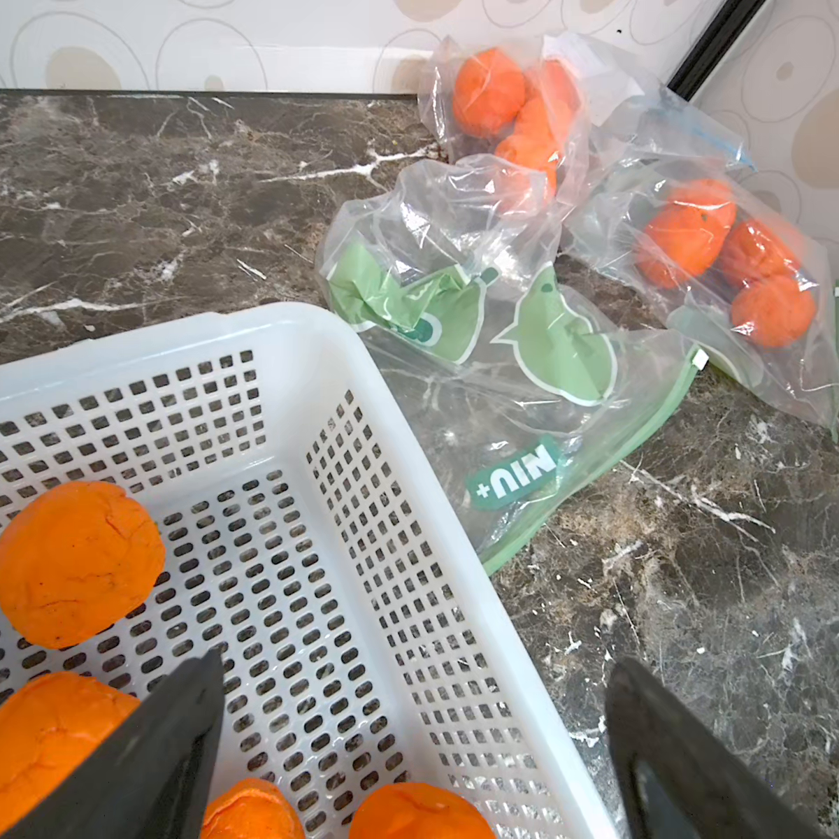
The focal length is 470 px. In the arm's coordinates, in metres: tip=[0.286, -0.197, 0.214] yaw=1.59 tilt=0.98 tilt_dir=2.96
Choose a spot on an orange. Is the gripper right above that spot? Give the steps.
Orange: at (75, 561)
Where the gripper would land: (313, 681)
Error right in the image ≈ -0.113 m
Error up in the image ≈ 0.044 m
Image right, in the arm's axes = (cos(yaw), sin(yaw)) = (cos(1.59), sin(1.59)) = (-0.019, 1.000)
Image up, in the arm's axes = (-sin(yaw), cos(yaw)) = (-1.000, -0.019)
Move = error right × image right + error up × image up = -0.113 × (-0.019, 1.000) + 0.044 × (-1.000, -0.019) = (-0.042, -0.114) m
Target = tip + move = (0.286, -0.197) + (-0.042, -0.114) = (0.244, -0.311) m
Distance to move = √((-0.042)² + (-0.114)²) = 0.121 m
Lined up (within 0.02 m)? 0.121 ≥ 0.02, so no
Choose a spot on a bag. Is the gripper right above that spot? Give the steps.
Bag: at (533, 391)
Where the gripper would land: (313, 681)
Error right in the image ≈ 0.127 m
Error up in the image ≈ 0.162 m
Image right, in the arm's axes = (cos(yaw), sin(yaw)) = (cos(1.59), sin(1.59)) = (-0.019, 1.000)
Image up, in the arm's axes = (-sin(yaw), cos(yaw)) = (-1.000, -0.019)
Move = error right × image right + error up × image up = 0.127 × (-0.019, 1.000) + 0.162 × (-1.000, -0.019) = (-0.164, 0.124) m
Target = tip + move = (0.286, -0.197) + (-0.164, 0.124) = (0.122, -0.073) m
Distance to move = √((-0.164)² + 0.124²) = 0.206 m
Lined up (within 0.02 m)? 0.206 ≥ 0.02, so no
